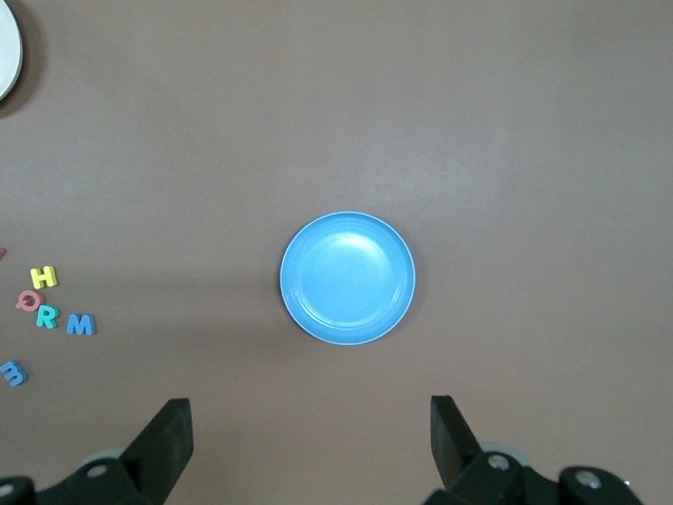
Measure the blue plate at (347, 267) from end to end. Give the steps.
True span ~ 19.9 cm
Endpoints: (280, 278), (414, 278)
Span in pixels = 414 - 280 = 134 px
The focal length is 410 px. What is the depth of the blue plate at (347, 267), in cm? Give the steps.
Depth = focal length * true span / span in pixels = 410 * 19.9 / 134 = 60.9 cm
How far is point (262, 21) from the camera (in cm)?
58.9
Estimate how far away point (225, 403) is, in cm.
63.8
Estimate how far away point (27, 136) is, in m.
0.605
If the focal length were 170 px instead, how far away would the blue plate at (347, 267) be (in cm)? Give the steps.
Depth = focal length * true span / span in pixels = 170 * 19.9 / 134 = 25.2 cm
